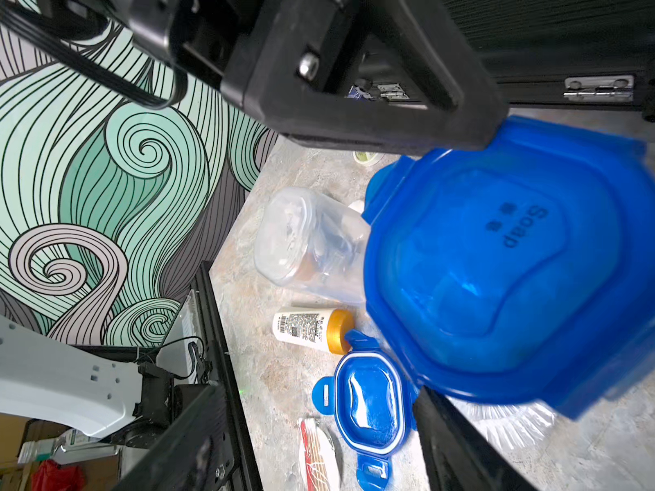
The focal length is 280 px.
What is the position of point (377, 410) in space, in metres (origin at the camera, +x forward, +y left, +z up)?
(0.253, -0.044, -0.139)

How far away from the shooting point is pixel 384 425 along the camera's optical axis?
246 millimetres

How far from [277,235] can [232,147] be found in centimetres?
43.4

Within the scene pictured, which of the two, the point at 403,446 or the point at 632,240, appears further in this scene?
the point at 403,446

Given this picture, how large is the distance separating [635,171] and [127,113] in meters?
0.584

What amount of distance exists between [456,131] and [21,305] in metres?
0.789

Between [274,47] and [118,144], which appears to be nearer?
[274,47]

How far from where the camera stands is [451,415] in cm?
8.0

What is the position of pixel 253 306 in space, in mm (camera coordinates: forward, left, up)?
(444, 121, -93)

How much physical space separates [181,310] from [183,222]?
8.33 inches

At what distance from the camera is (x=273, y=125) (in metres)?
0.088

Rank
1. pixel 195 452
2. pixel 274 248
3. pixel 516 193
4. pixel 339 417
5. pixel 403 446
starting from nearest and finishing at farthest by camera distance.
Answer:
pixel 195 452, pixel 516 193, pixel 274 248, pixel 403 446, pixel 339 417

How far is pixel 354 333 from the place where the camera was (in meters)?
0.276

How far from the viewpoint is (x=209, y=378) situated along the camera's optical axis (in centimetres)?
46.0

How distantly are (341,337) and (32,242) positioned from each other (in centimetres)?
58.7

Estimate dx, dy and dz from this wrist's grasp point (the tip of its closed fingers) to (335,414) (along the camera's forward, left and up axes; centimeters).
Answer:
(17.7, -1.1, -10.5)

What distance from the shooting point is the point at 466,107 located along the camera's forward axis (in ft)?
0.311

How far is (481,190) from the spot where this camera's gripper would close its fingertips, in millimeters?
93

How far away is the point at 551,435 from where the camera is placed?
177 mm

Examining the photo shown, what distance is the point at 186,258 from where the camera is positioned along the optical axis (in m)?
0.634

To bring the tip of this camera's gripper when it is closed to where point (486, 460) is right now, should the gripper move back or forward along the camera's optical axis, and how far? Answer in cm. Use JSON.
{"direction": "back", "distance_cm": 3.0}

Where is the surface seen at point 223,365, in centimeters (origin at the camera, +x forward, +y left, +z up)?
(45.8, 17.6, -19.0)

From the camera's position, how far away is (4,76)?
35.5cm

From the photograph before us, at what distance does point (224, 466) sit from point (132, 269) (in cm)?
43.0

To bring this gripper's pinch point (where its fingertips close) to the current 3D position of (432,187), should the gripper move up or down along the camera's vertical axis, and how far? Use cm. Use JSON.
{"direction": "up", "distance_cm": 7.3}

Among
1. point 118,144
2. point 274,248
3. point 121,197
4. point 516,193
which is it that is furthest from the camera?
point 121,197

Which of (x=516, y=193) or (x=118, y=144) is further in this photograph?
(x=118, y=144)
